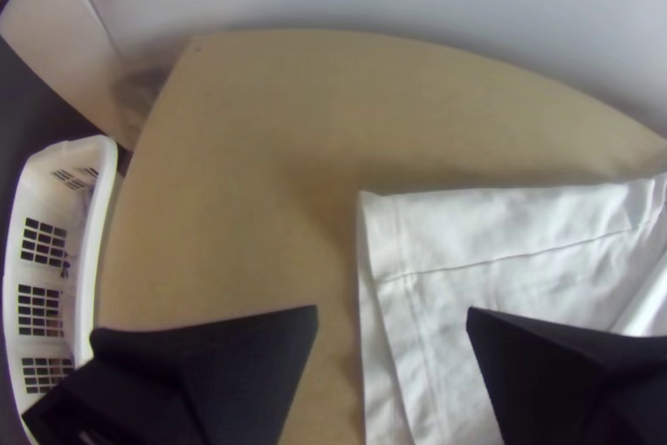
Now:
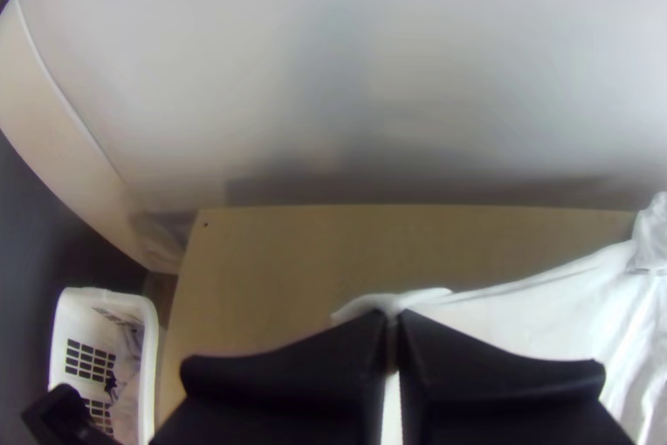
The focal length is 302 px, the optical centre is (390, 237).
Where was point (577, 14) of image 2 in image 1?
out of view
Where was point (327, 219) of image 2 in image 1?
[351, 45]
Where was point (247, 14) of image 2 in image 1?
out of view
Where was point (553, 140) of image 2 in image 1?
[603, 45]
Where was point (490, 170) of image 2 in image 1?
[531, 54]
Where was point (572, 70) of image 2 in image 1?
out of view
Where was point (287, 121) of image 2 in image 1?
out of view
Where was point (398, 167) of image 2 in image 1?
[432, 25]
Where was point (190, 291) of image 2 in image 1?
[162, 122]
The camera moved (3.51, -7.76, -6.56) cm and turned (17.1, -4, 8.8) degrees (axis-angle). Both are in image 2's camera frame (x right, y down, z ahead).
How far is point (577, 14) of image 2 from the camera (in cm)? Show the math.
Same point in image 1: out of view, so can't triangulate
Depth by eye ≈ 22.6 cm
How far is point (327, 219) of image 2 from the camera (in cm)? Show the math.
Same point in image 1: (351, 45)
Lens distortion: too large to triangulate
Depth by eye ≈ 36.4 cm
